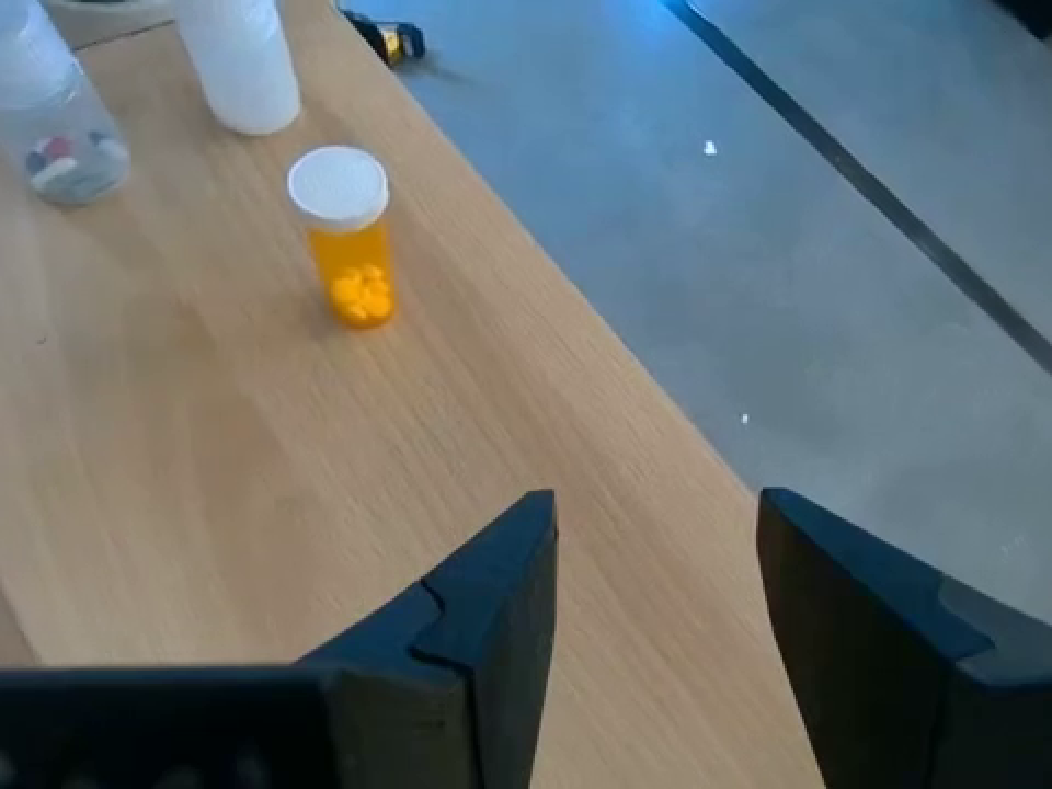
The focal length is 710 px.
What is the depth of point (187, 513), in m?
0.208
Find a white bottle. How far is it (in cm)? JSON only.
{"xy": [253, 64], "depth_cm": 24.9}
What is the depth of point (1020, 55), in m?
2.111
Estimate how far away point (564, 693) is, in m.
0.205
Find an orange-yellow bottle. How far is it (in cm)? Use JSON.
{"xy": [336, 183], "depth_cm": 19.5}
